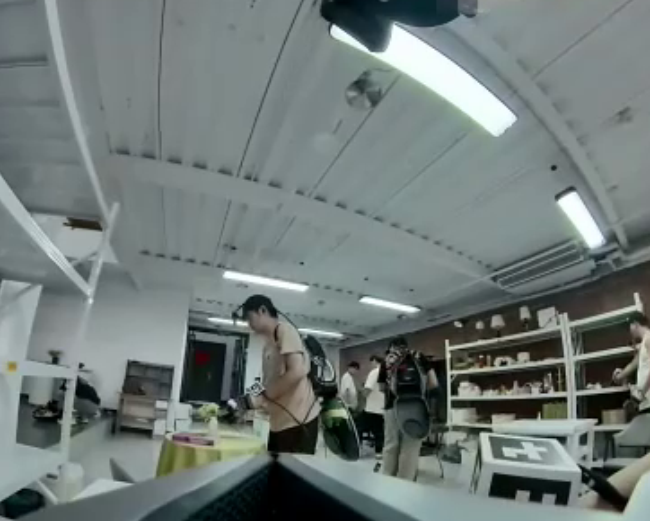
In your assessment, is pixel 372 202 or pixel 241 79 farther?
pixel 372 202

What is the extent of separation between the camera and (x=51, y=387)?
97.69 inches

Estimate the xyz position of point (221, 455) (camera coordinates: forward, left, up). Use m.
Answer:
(1.010, 0.475, -0.927)

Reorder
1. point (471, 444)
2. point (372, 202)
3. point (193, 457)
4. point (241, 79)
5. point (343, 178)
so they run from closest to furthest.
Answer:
point (193, 457) → point (241, 79) → point (343, 178) → point (372, 202) → point (471, 444)

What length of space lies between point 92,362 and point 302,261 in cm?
381.4

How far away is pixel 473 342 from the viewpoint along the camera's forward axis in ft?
13.489

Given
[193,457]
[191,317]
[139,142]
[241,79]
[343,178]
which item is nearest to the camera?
[193,457]

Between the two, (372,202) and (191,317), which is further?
(191,317)

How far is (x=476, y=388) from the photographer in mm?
3751

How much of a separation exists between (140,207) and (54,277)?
205.9 cm

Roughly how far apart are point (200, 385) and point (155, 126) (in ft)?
13.270

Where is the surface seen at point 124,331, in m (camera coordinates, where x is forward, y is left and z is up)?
(3.640, 3.329, -1.061)

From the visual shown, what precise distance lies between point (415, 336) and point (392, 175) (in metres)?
3.642

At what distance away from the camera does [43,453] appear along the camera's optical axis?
0.596 m

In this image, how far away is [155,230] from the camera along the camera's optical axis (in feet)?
9.821

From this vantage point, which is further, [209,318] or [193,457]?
[209,318]

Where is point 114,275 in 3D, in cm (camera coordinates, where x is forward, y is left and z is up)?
(389.0, 364.8, -10.2)

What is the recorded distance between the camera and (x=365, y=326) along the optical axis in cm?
520.0

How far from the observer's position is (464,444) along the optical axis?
137.15 inches

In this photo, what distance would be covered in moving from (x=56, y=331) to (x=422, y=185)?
18.265ft

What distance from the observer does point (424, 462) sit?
3105 mm

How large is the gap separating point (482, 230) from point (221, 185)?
289.5cm

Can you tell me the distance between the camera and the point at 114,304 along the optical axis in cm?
371.4
